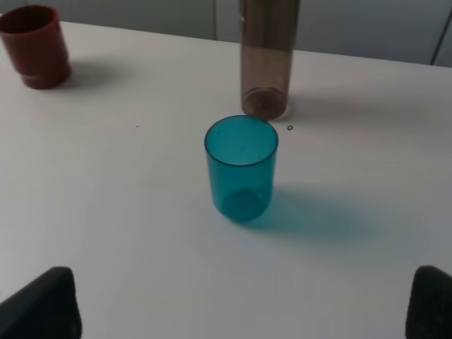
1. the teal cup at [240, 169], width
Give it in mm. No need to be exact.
61
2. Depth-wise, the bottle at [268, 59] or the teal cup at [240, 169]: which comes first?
teal cup
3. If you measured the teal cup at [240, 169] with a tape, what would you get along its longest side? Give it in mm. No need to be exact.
111
